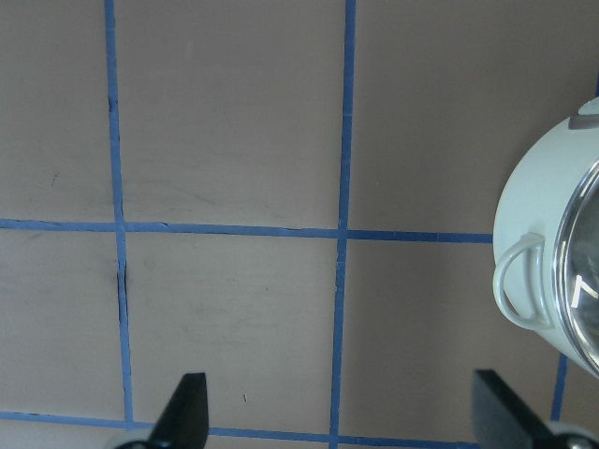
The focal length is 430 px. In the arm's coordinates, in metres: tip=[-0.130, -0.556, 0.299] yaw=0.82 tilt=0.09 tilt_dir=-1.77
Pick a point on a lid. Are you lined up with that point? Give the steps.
Lid: pixel (581, 281)
Going straight down, the gripper lands at: (336, 236)
Error right in the image ≈ 0.187 m
Error up in the image ≈ -0.013 m
Image right, in the arm's axes = (cos(yaw), sin(yaw)) = (cos(0.82), sin(0.82)) = (0.682, 0.731)
Image up, in the arm's axes = (-sin(yaw), cos(yaw)) = (-0.731, 0.682)
Move = error right × image right + error up × image up = 0.187 × (0.682, 0.731) + (-0.013) × (-0.731, 0.682) = (0.137, 0.128) m
Goal = tip + move = (-0.130, -0.556) + (0.137, 0.128) = (0.007, -0.428) m
Distance to move = √(0.137² + 0.128²) = 0.187 m
Lined up (within 0.02 m)? 0.187 ≥ 0.02, so no
